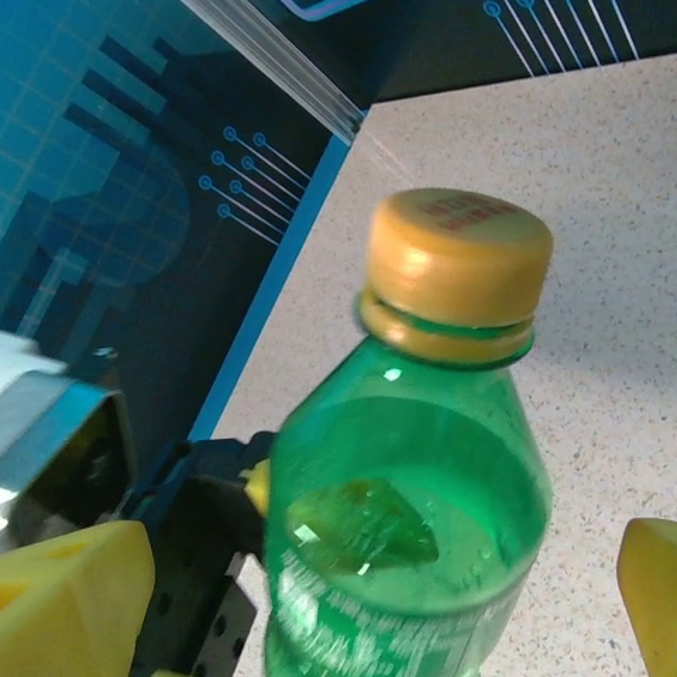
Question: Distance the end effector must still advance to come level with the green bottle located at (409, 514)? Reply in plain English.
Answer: Projected onto the approach axis, the distance from the fingertips to the green bottle located at (409, 514) comes to 6 mm.

